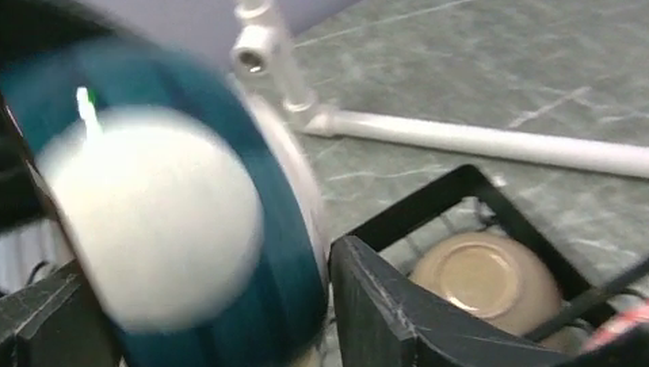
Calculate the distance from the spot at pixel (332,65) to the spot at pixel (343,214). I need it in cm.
They're about 20.9 centimeters apart.
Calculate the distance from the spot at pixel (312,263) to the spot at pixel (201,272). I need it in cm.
They're about 2.6 centimeters apart.
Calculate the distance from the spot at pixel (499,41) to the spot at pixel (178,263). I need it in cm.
They're about 61.1 centimeters apart.
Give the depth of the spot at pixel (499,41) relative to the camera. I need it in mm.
655 millimeters or so.
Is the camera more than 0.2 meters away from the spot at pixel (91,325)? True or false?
false
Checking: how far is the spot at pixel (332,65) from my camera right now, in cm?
Close to 69.8 centimeters.
